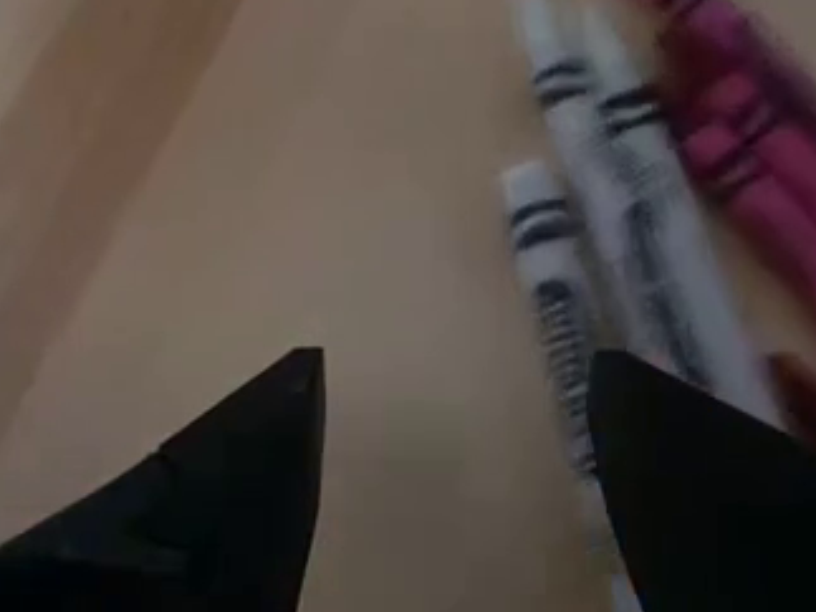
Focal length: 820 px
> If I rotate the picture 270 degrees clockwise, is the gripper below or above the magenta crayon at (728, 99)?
Below.
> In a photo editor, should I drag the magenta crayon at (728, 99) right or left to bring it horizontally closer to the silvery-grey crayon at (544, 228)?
Left.
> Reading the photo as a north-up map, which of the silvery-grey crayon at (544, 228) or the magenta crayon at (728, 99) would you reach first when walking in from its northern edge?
The magenta crayon.
